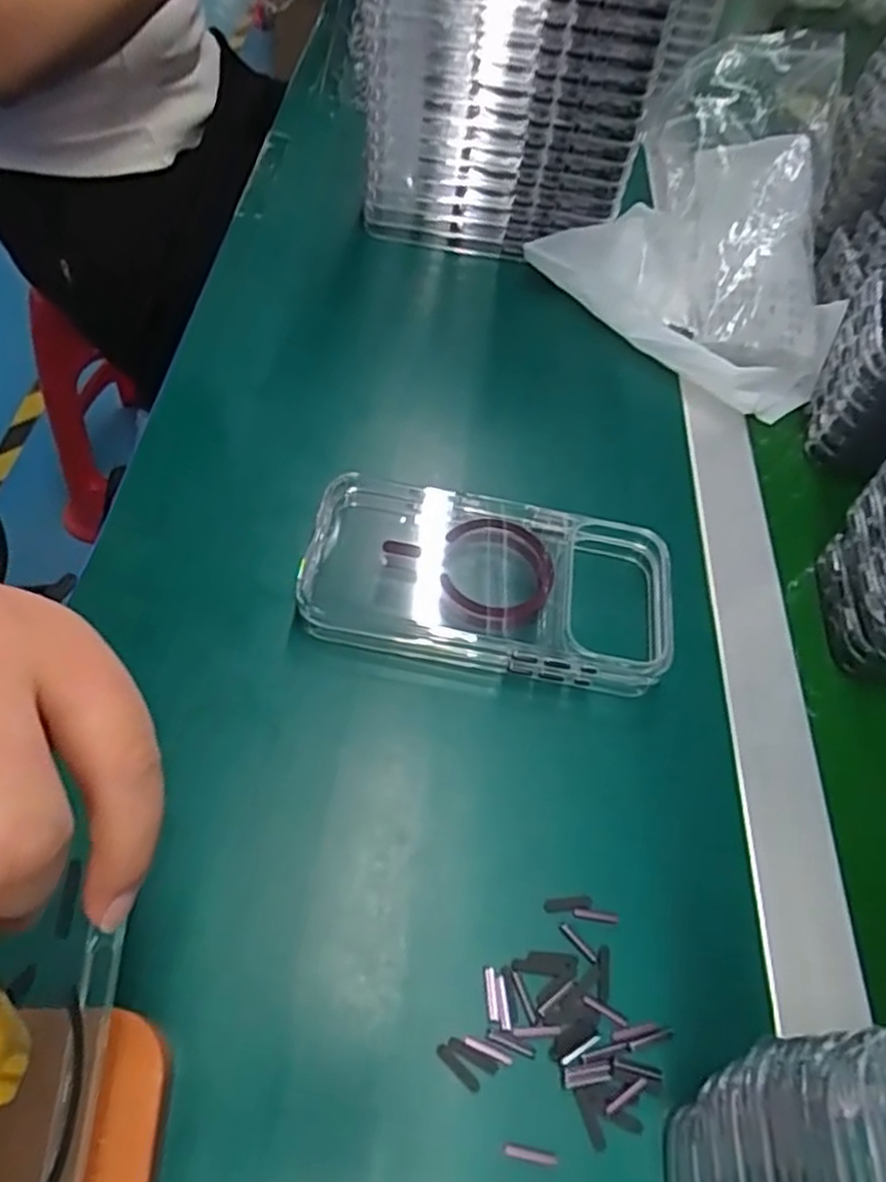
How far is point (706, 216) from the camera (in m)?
0.420
